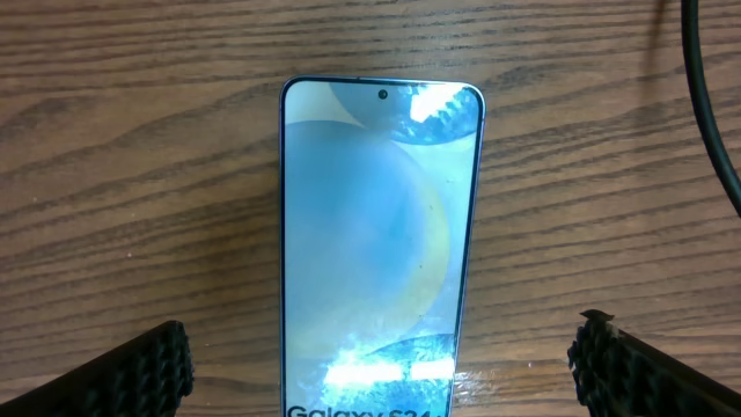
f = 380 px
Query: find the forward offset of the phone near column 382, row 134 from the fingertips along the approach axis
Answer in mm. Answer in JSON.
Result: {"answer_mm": 66}
